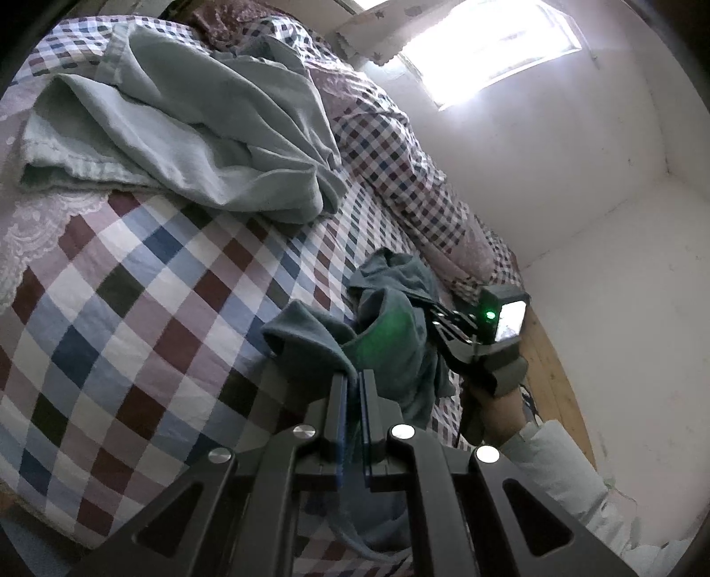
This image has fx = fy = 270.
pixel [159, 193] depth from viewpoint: 159 millimetres
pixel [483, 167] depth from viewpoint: 1182 millimetres
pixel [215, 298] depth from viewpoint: 173 millimetres
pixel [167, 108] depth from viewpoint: 184 millimetres
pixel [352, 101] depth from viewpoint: 629 millimetres
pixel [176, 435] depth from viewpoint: 122 millimetres
